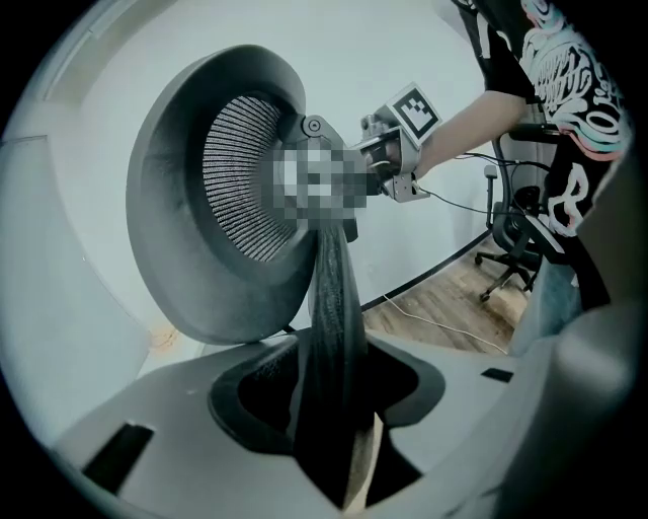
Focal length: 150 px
What's the spatial distance between the surface at 393,230 and the surface at 371,318, in mm? Leave out the unit. Answer: 618
What's the spatial distance between the surface at 381,236 and the surface at 456,274, in mm? Leave out the unit. Answer: 741
What's the spatial distance between the surface at 430,321 and the surface at 457,217, in mm? Leave out the unit. Answer: 758
Report the depth value at the surface at 456,274. (in mm) Leave out the unit. Answer: 950
How much further from the lens than the surface at 393,230 is the surface at 371,318, in mm? Leave out the unit. Answer: 189
Is the surface at 381,236 less than 1000 millimetres out from the lens? Answer: yes
How far is the surface at 430,321 from where the picture was taken, in mm? Leave out the unit. Answer: 806
